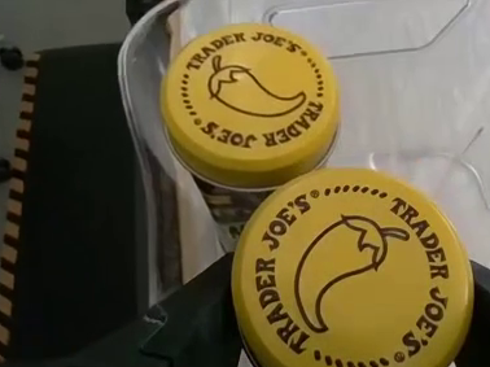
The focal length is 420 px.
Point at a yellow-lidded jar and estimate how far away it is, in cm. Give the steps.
Location: (350, 287)
Edge pixels: (232, 291), (472, 291)
Apparent size = 472 - 232 = 240 px
Physical size ≈ 4.7 cm
Depth = focal length · physical size / apparent size = 420 · 4.7 / 240 = 8.2 cm
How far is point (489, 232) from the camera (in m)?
0.227
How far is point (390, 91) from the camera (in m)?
0.261
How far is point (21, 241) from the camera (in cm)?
104.5
